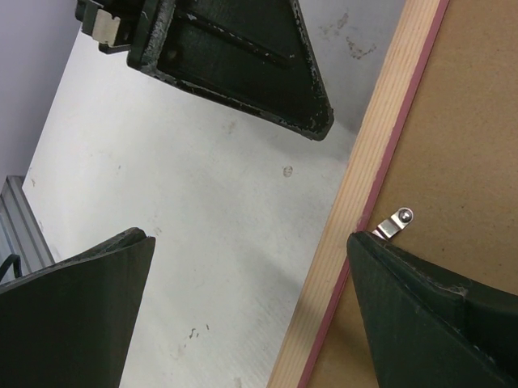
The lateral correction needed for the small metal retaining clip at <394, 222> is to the right.
